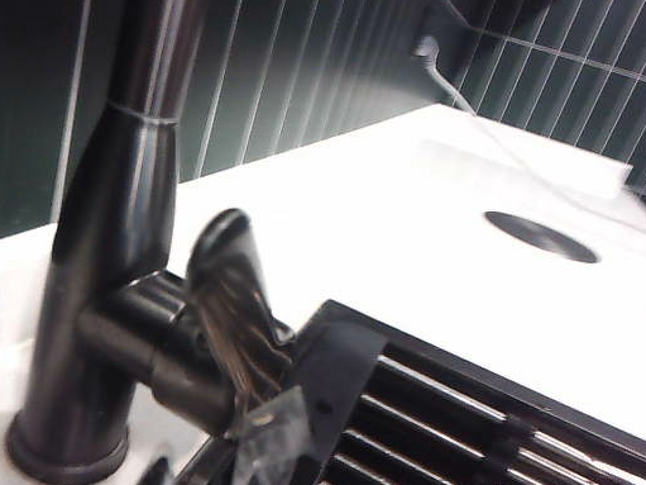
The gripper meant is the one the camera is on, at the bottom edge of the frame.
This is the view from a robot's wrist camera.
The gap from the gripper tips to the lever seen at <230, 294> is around 0.040 m.
